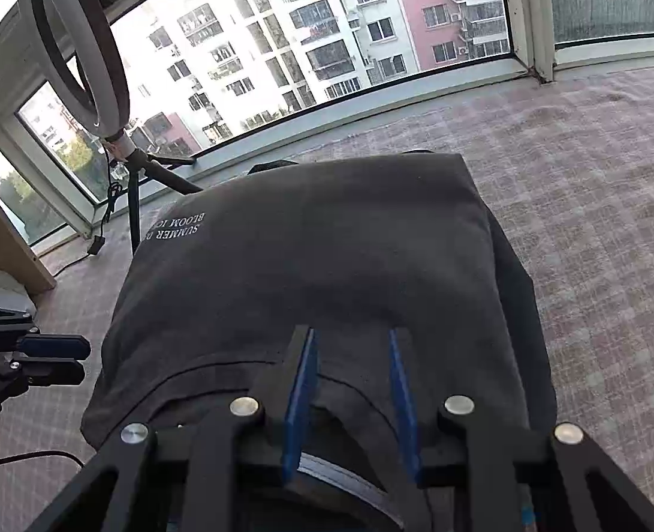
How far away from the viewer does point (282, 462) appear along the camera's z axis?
2.58 inches

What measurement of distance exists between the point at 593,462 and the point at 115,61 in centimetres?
39.6

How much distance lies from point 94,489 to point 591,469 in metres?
0.096

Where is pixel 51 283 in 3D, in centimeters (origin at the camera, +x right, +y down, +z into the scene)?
(-53.2, 4.4, 56.4)

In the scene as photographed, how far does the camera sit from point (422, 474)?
6.3cm

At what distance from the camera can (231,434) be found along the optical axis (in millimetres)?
68

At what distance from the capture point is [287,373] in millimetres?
90

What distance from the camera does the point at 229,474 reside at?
5.7cm

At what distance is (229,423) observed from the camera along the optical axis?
0.071 m

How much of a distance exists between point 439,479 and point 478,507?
1.6 cm

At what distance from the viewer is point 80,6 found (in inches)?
7.48

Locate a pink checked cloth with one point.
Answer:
[649,260]

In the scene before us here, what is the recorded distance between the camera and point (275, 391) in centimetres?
8.4

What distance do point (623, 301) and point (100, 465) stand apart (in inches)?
12.12

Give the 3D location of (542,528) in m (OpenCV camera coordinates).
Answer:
(0.041, 0.054, 0.050)
